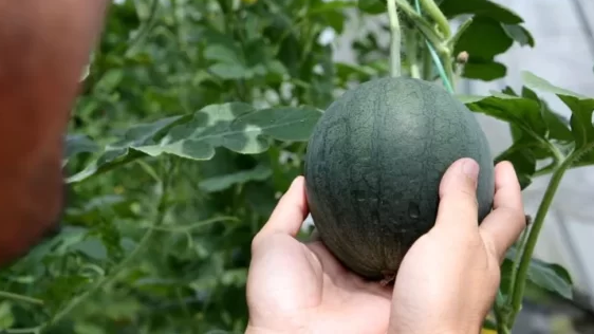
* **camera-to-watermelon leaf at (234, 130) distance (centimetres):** 86.1
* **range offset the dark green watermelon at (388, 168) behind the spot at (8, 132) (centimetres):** 30.5
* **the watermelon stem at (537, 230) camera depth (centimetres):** 83.5
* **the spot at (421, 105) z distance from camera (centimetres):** 72.2
